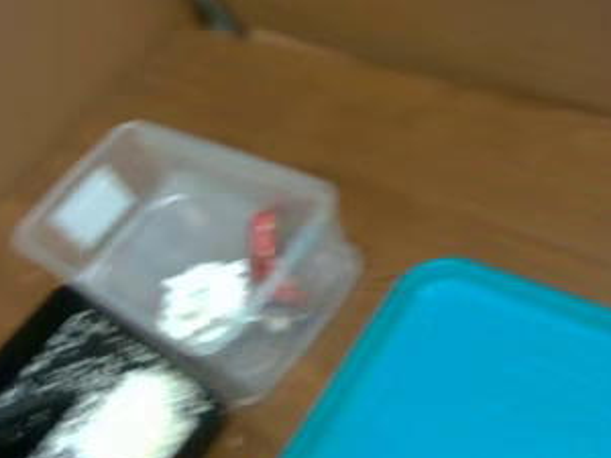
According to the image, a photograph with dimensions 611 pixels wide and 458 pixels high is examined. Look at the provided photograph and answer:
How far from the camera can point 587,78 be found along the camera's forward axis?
0.634 m

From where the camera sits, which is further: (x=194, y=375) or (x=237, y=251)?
(x=237, y=251)

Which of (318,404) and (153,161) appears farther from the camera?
(153,161)

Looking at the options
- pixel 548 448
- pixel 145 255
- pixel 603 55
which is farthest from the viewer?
pixel 145 255

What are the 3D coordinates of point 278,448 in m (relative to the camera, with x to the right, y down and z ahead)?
(-0.023, 0.189, 0.558)

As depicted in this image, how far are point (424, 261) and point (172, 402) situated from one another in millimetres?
272

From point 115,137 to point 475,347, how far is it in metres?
0.460

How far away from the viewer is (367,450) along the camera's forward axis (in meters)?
0.525

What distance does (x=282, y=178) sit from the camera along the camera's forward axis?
0.619m

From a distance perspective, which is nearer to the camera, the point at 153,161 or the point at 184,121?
the point at 153,161

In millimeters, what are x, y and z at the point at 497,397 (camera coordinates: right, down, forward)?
(153, 135, 513)

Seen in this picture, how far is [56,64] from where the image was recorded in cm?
98.0

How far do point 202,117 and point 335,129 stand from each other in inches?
8.36

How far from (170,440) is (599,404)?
36.9 centimetres

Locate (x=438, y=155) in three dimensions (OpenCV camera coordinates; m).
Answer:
(0.143, -0.078, 0.707)

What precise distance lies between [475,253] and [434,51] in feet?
0.848

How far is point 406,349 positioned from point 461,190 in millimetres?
185

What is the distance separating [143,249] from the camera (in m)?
0.777

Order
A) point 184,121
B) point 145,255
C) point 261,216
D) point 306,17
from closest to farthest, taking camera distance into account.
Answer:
point 261,216 → point 145,255 → point 306,17 → point 184,121

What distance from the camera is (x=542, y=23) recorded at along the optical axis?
0.617 metres

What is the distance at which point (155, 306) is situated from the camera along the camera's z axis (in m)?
0.710

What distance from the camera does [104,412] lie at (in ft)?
2.122

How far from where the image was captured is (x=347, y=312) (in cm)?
62.2
